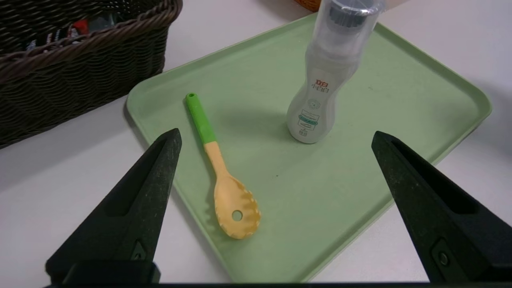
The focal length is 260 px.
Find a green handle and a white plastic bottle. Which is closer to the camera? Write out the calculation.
Green handle: at (194, 106), depth ≈ 27.9 cm
White plastic bottle: at (347, 16), depth ≈ 15.8 cm
Comparison: 15.8 < 27.9
Closer: white plastic bottle
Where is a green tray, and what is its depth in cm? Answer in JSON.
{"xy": [315, 183], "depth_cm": 25.5}
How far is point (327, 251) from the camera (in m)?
0.221
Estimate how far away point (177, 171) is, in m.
0.251
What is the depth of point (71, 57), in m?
0.199
